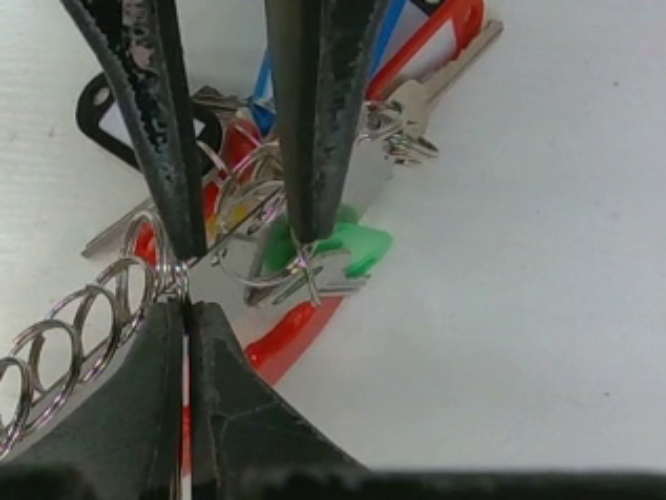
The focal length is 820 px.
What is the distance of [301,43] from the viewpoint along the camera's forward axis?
0.10 metres

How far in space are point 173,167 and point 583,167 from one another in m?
0.17

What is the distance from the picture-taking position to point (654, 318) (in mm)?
261

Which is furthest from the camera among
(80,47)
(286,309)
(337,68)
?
(286,309)

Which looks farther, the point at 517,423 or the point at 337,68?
the point at 517,423

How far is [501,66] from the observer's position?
0.24 m

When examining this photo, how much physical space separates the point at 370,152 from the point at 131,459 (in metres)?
0.17

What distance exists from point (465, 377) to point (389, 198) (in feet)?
0.19

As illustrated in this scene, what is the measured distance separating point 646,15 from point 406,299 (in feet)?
0.35

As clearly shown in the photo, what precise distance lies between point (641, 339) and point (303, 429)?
0.641 ft

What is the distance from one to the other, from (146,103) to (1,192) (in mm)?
134

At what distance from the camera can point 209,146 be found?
0.704 ft

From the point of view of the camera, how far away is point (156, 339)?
119 mm

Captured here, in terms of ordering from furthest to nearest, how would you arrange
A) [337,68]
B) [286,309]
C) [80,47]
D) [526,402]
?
[526,402]
[286,309]
[80,47]
[337,68]

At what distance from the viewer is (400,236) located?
23.8 centimetres

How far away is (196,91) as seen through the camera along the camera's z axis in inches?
8.60

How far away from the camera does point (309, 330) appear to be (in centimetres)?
23.2

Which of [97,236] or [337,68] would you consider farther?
[97,236]

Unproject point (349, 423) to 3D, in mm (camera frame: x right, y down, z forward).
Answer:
(4, 50, 243)

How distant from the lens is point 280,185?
21.7cm

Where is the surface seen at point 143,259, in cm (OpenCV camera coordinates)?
(-5.1, 0.3, 21.6)

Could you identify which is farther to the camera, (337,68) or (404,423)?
(404,423)

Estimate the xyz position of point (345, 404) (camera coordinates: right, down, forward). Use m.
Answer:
(0.003, 0.044, 0.241)
